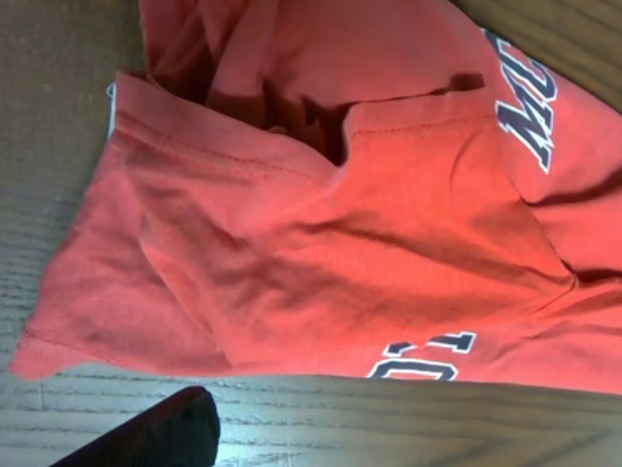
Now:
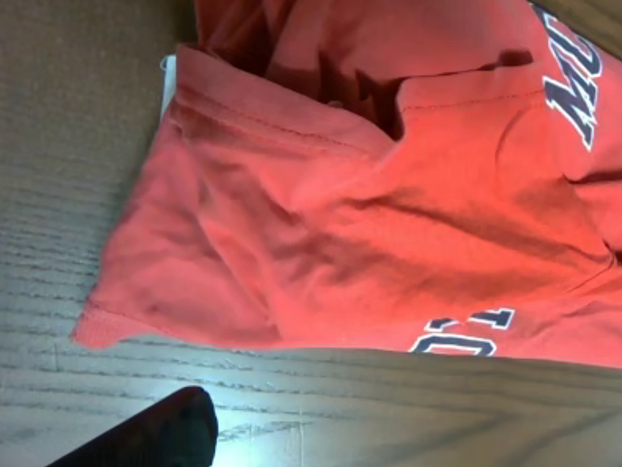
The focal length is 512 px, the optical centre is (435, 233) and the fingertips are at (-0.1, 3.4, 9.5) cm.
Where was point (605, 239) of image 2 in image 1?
[566, 261]
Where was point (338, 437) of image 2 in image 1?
out of view
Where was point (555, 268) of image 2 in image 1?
[514, 290]
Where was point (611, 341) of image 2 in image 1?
[578, 364]
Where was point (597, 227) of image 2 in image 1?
[557, 249]
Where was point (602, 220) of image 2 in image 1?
[562, 242]
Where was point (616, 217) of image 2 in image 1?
[577, 239]
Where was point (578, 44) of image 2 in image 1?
[533, 69]
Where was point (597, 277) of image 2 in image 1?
[560, 299]
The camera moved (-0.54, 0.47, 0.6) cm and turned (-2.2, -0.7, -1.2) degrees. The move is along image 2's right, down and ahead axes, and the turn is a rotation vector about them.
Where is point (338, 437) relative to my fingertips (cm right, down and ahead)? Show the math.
In image 1: out of view, so can't triangulate
Depth by eye ≈ 24.9 cm
Right of the camera = (x - centre x) × depth / focal length = (338 - 435) × 24.9 / 512 = -4.7 cm
Down from the camera = (y - centre y) × depth / focal length = (437 - 233) × 24.9 / 512 = 9.9 cm
From the fingertips = (right, down, depth) - fingertips = (-4.7, 9.9, 24.9) - (-0.1, 3.4, 9.5) = (-4.6, 6.5, 15.4) cm
If I closed now, would that point be between the fingertips? no
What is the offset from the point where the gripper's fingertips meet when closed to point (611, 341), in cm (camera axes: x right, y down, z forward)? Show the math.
In image 1: (578, 364)
Lens distortion: too large to triangulate
Depth by eye ≈ 30.3 cm
Right of the camera = (x - centre x) × depth / focal length = (611 - 435) × 30.3 / 512 = 10.4 cm
Down from the camera = (y - centre y) × depth / focal length = (341 - 233) × 30.3 / 512 = 6.4 cm
From the fingertips = (right, down, depth) - fingertips = (10.4, 6.4, 30.3) - (-0.1, 3.4, 9.5) = (10.5, 3.0, 20.8) cm
If I closed now, would that point be between the fingertips? no
